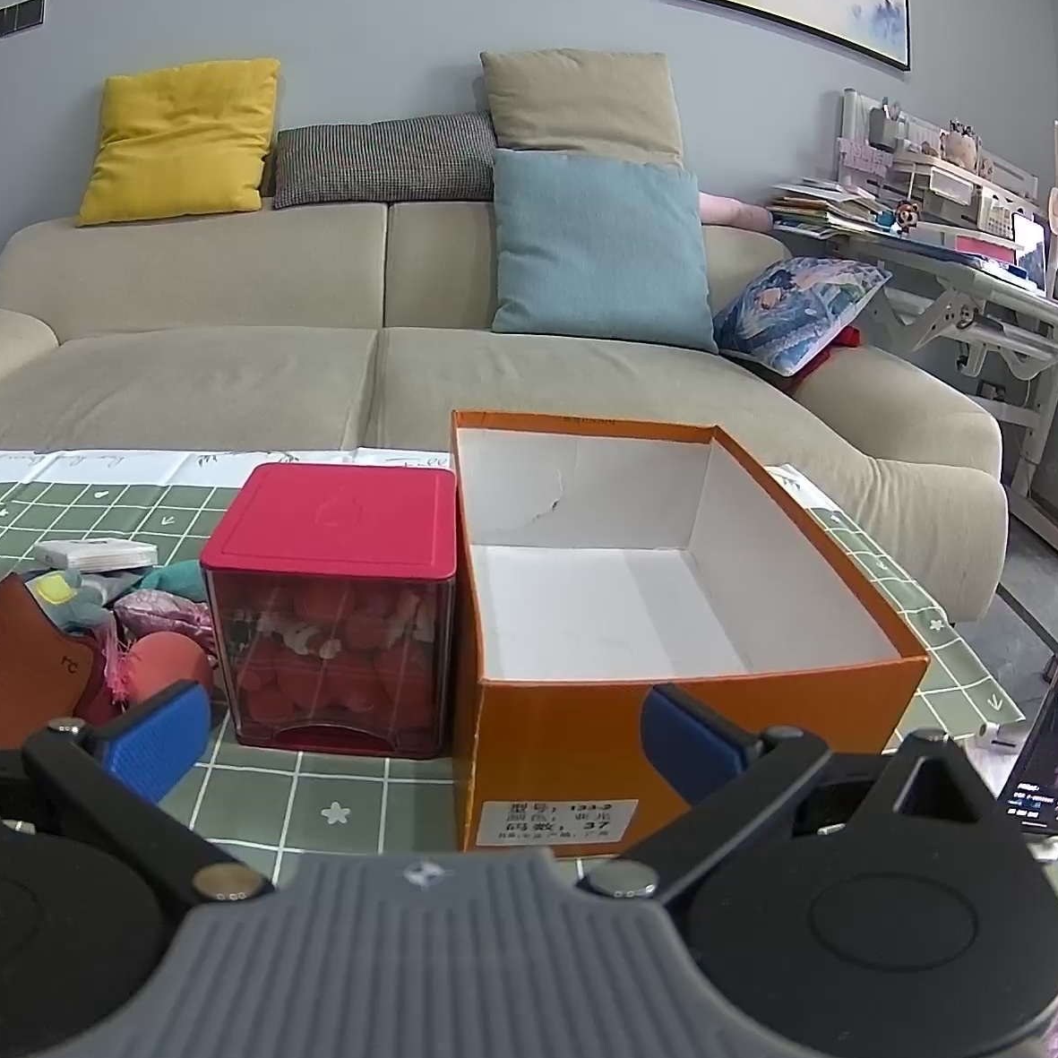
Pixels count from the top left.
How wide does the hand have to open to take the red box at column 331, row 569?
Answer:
About 0.113m
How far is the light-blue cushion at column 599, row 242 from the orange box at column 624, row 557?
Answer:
About 0.868m
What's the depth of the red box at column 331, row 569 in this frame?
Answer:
About 0.290m
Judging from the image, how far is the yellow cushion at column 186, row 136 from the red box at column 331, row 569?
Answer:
About 1.376m
